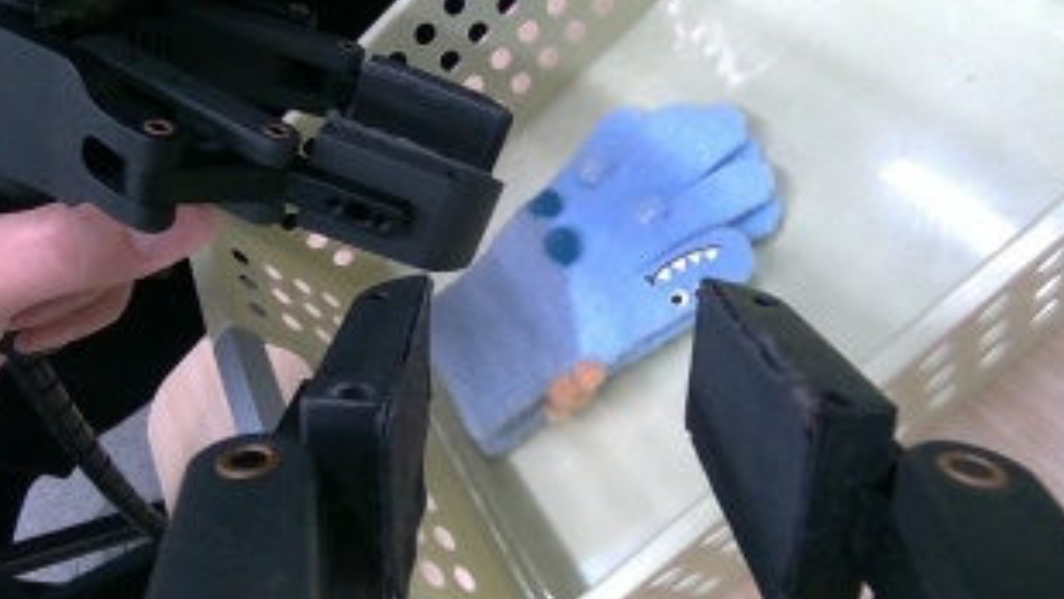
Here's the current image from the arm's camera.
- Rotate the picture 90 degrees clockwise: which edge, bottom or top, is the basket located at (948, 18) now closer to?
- Bottom
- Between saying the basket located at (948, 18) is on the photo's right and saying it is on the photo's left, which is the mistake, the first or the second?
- The second
